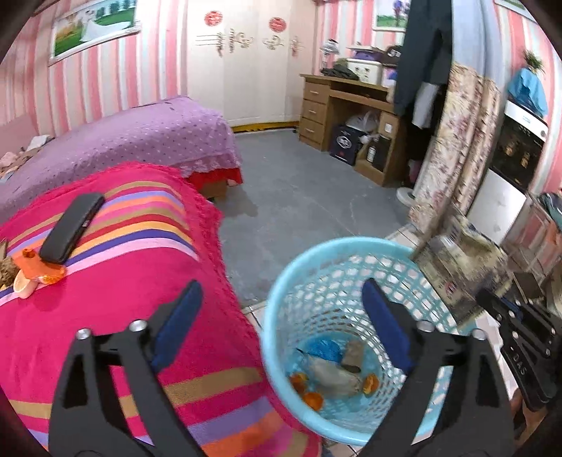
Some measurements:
Input: Relative to the camera, is the surface at (145,329) nearer than the striped cloth located at (123,316)?
Output: yes
Input: how far apart the surface at (374,210) and the striped cloth located at (123,316)
Give it in centimeters.
Output: about 133.4 centimeters
Input: Along the camera's depth axis, how much farther is the surface at (374,210) than the surface at (269,239)? Give it in centimeters.
Output: about 25.1 centimeters
